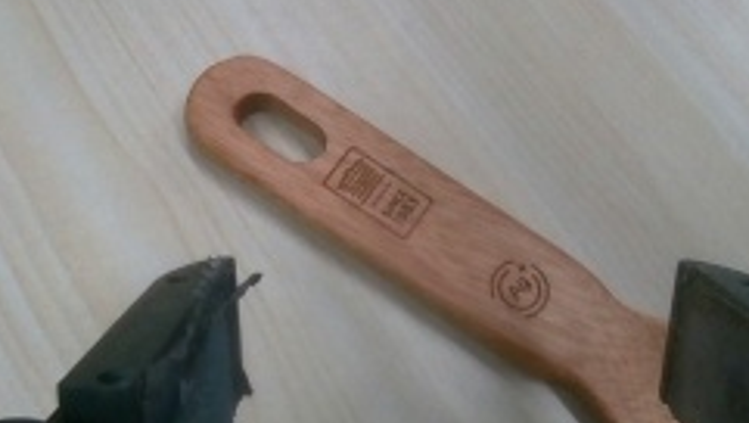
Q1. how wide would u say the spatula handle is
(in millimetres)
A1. 24mm.

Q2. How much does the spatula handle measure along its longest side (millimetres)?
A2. 100mm.

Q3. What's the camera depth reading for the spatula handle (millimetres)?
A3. 139mm.

